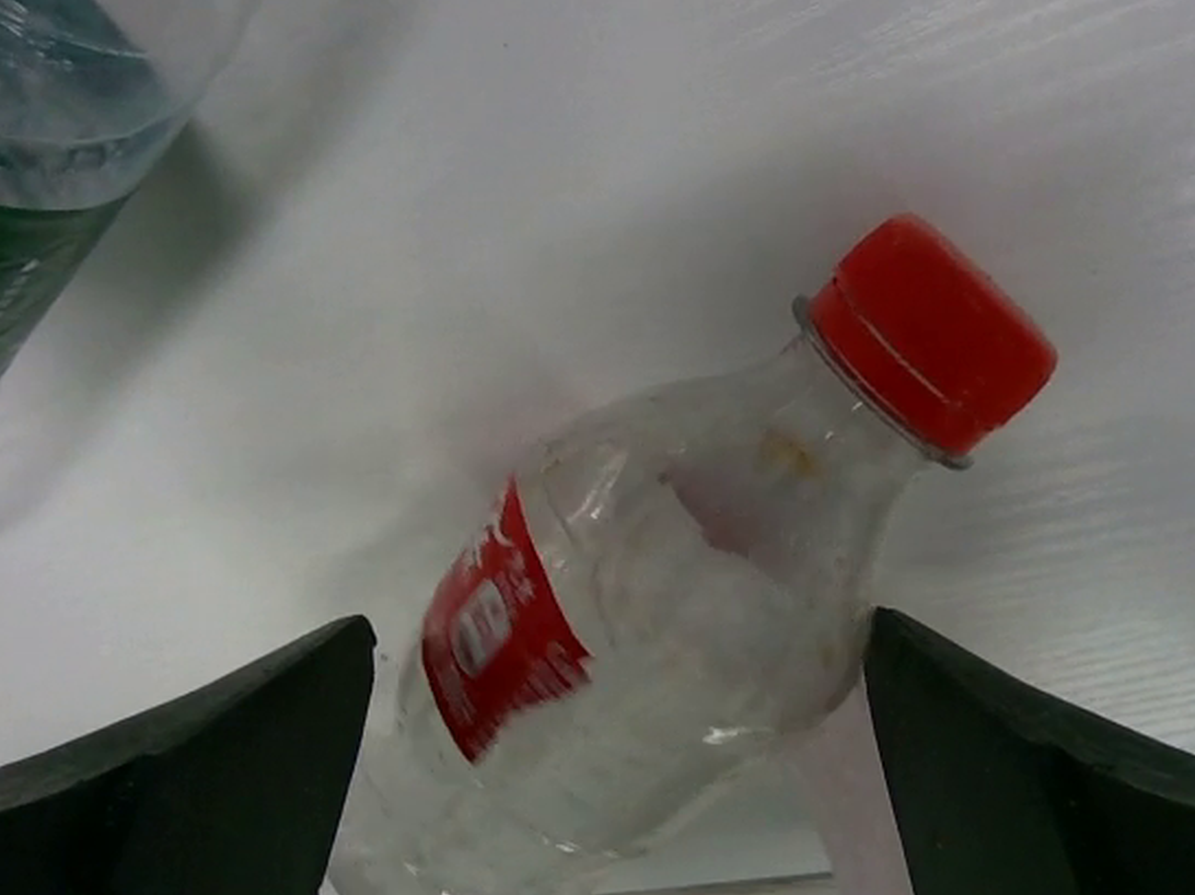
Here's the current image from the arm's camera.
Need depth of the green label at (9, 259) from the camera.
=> approximately 113 mm
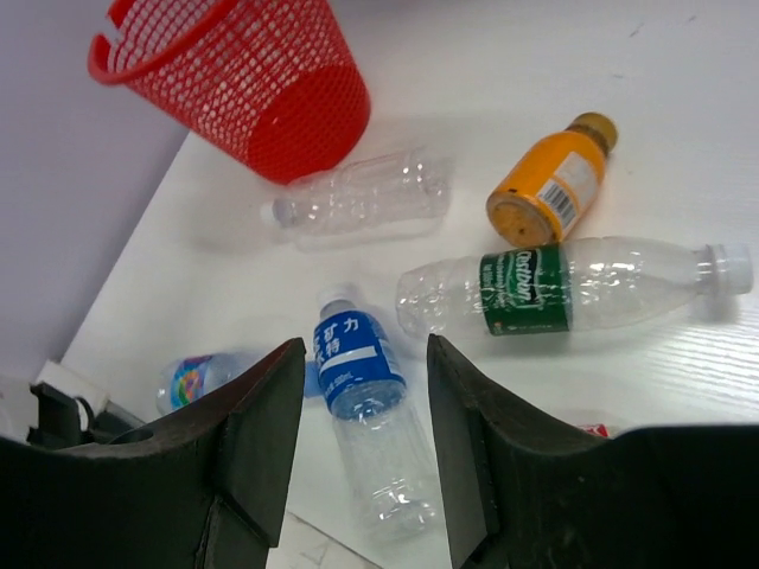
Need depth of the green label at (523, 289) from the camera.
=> approximately 311 mm
